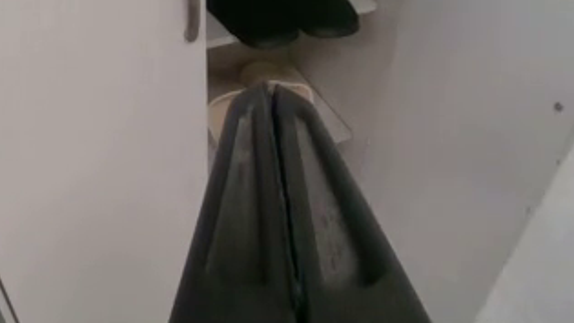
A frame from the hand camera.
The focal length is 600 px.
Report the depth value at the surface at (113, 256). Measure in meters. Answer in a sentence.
Along the camera's viewing axis, the surface at (113, 256) is 0.666 meters out.

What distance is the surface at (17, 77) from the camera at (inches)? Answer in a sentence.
The distance between the lens and the surface at (17, 77) is 18.1 inches.

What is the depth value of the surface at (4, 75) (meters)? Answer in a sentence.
From the viewpoint of this photo, the surface at (4, 75) is 0.452 meters away.

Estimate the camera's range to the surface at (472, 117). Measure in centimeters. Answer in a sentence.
In camera coordinates, the surface at (472, 117) has a depth of 64.0 centimeters.

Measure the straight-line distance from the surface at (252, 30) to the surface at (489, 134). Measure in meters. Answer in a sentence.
The surface at (252, 30) and the surface at (489, 134) are 0.260 meters apart.

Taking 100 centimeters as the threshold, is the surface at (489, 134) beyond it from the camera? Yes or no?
no

